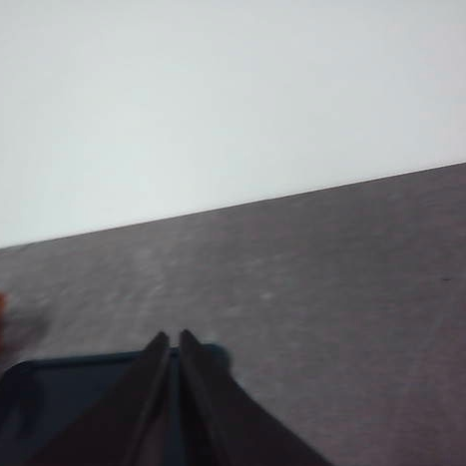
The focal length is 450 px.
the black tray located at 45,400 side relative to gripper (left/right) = left
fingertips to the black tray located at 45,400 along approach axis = 11 in
